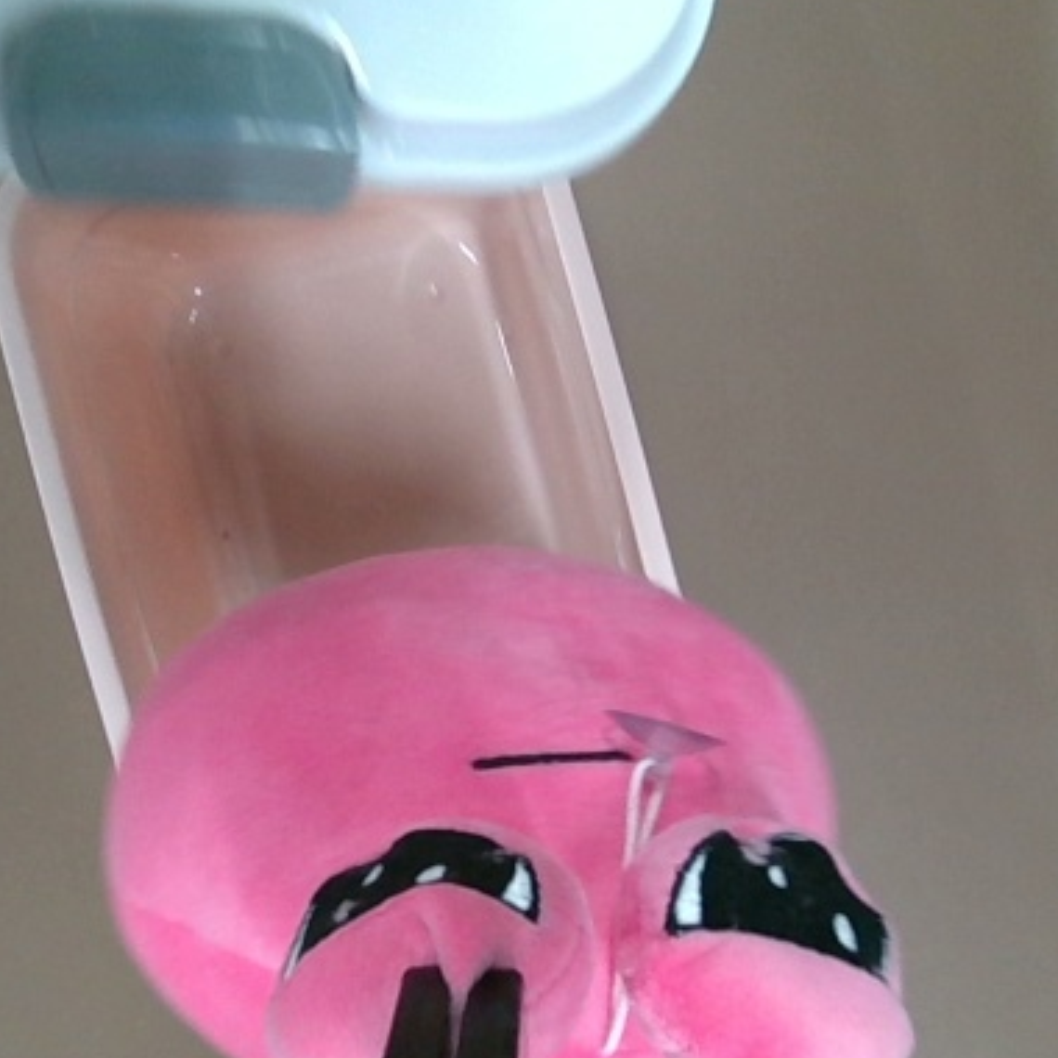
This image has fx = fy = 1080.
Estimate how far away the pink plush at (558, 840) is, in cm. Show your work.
True size ≈ 13.6 cm
Endpoints: (119, 779), (853, 881)
Apparent size = √((853 − 119)² + (881 − 779)²) = 741 px
Depth = focal length × true size ÷ apparent size = 1080 × 13.6 ÷ 741 = 19.8 cm
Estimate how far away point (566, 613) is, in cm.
21.4
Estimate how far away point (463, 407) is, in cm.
56.6
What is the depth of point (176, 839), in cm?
19.7
